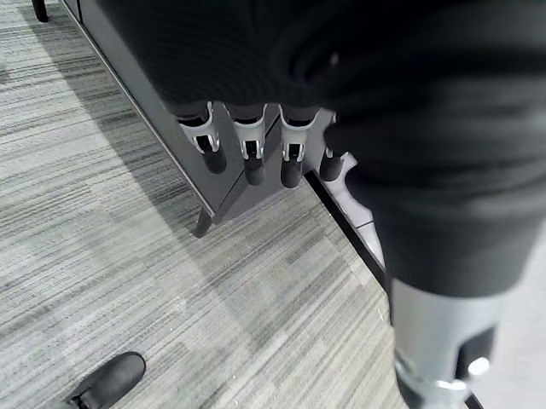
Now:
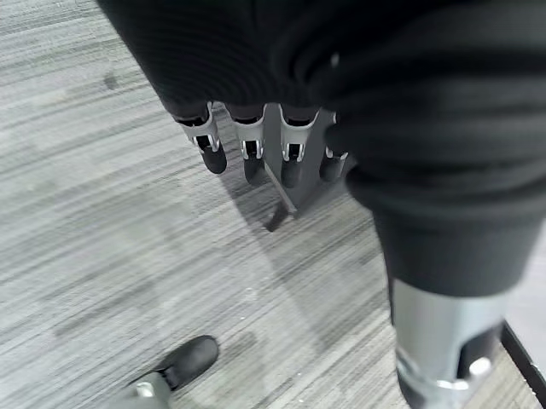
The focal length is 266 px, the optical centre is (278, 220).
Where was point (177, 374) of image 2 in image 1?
[96, 397]
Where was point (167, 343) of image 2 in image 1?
[83, 367]
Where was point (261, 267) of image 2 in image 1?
[190, 274]
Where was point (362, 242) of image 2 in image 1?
[288, 243]
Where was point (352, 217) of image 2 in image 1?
[279, 220]
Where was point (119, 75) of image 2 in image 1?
[13, 68]
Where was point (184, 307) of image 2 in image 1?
[102, 325]
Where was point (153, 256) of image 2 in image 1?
[60, 273]
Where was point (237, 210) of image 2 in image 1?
[160, 217]
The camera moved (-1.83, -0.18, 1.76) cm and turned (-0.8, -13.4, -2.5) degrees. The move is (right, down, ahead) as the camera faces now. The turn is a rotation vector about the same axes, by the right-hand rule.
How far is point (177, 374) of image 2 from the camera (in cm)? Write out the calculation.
Same point in image 1: (96, 397)
Lens distortion: small
With the camera's turn undone = (96, 397) rotated by (0.8, 13.4, 2.5) degrees = (171, 365)
Disparity in y = 365 - 374 = -9 px, too small to triangulate
Depth ≈ 49.6 cm
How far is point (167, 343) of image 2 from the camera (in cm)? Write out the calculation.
Same point in image 1: (83, 367)
Lens distortion: small
With the camera's turn undone = (83, 367) rotated by (0.8, 13.4, 2.5) degrees = (162, 338)
Disparity in x = 162 - 167 = -5 px, too small to triangulate
Depth ≈ 51.3 cm
